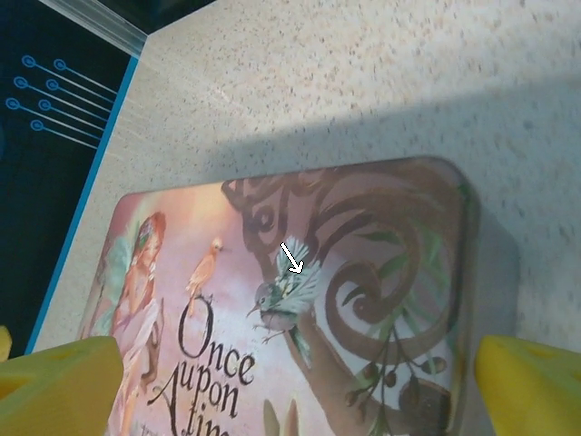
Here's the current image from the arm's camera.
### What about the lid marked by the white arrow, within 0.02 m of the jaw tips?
No.

